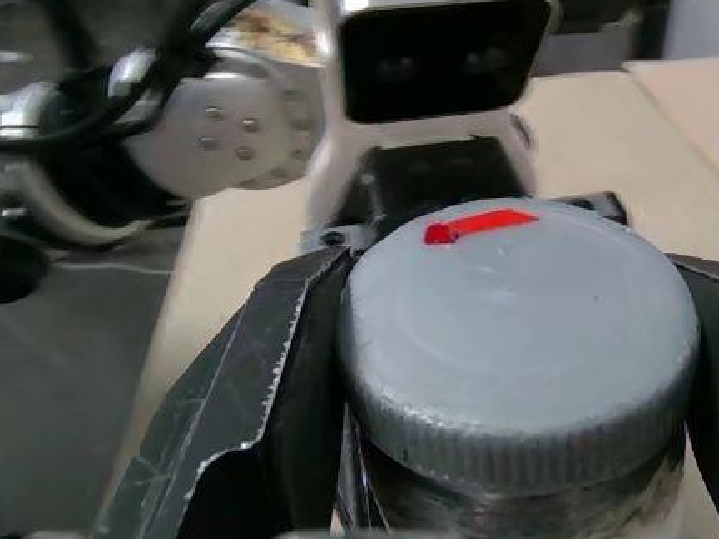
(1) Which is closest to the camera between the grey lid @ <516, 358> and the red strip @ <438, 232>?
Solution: grey lid
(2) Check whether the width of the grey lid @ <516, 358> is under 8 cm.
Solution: Yes.
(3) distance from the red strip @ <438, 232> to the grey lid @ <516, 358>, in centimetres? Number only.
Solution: 2.7
